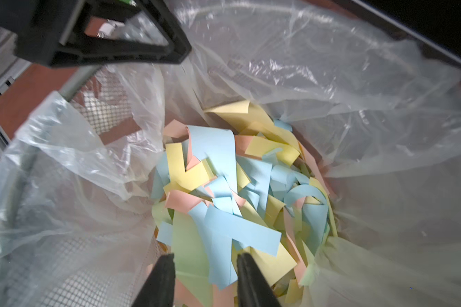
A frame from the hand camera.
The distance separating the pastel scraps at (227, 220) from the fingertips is 12.2 cm.
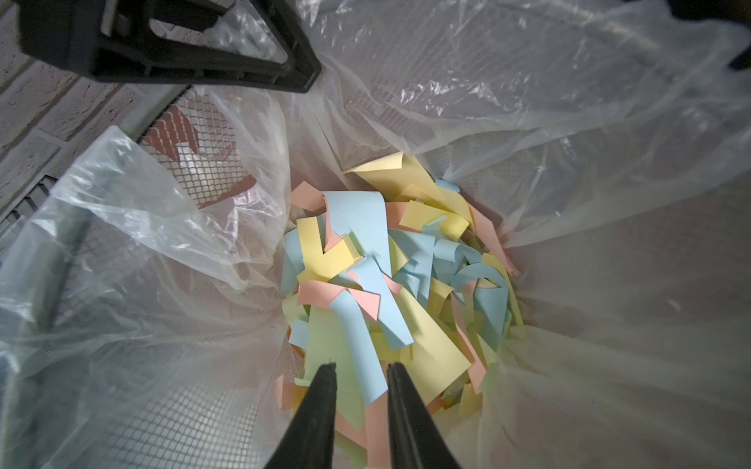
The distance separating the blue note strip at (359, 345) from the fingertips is 7.3 cm.
